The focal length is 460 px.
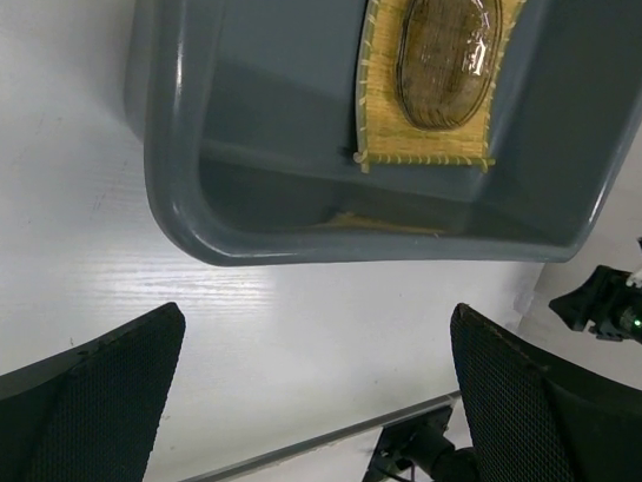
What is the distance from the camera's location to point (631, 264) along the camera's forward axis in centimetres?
77.4

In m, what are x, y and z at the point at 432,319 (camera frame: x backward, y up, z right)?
(-0.656, -0.113, 0.160)

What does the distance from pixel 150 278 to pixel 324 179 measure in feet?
0.556

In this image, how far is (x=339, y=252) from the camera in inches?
10.24

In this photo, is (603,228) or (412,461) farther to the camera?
(603,228)

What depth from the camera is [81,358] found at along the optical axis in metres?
0.097

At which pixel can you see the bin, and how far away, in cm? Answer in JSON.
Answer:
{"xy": [179, 147], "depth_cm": 18.4}

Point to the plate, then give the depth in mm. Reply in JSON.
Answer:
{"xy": [450, 41], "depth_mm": 455}

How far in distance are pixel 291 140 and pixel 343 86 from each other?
0.222ft

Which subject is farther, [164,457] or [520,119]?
[520,119]

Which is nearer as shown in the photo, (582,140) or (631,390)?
(631,390)

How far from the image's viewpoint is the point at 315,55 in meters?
0.373

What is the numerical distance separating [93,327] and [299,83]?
24.3 centimetres

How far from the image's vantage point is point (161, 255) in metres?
0.352

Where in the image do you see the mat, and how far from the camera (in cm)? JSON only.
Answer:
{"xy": [379, 87], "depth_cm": 41.8}

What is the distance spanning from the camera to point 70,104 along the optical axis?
0.917 feet

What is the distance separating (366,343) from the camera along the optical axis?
572 millimetres

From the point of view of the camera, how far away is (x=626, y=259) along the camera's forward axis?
78.0cm

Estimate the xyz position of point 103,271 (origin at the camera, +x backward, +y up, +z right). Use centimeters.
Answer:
(-32.7, -2.2, -15.3)

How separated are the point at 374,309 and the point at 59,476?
0.487 m
